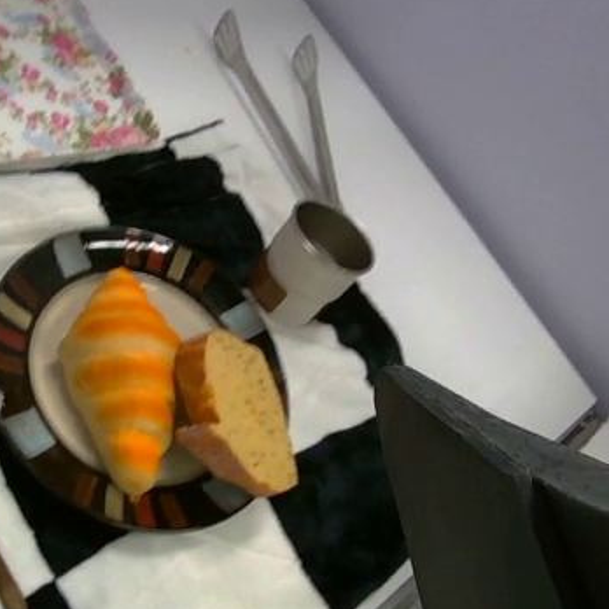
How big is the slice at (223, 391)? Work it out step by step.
Physical size ≈ 9.9 cm
Edge pixels: (212, 332), (243, 488)
Apparent size = √((243 - 212)² + (488 - 332)²) = 159 px
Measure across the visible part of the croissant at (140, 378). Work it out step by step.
Physical size ≈ 6.7 cm
Edge pixels: (77, 408), (175, 362)
Apparent size = √((175 - 77)² + (408 - 362)²) = 108 px
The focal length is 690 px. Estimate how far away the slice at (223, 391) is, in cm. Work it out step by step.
Distance = focal length · physical size / apparent size = 690 · 9.9 / 159 = 43.0 cm
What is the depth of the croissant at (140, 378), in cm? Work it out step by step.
Distance = focal length · physical size / apparent size = 690 · 6.7 / 108 = 42.8 cm
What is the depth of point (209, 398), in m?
0.410
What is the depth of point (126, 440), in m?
0.403
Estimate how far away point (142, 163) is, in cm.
57.9
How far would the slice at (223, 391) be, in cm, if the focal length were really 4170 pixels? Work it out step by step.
Distance = focal length · physical size / apparent size = 4170 · 9.9 / 159 = 259.6 cm
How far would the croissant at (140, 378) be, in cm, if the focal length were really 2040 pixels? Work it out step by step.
Distance = focal length · physical size / apparent size = 2040 · 6.7 / 108 = 126.6 cm
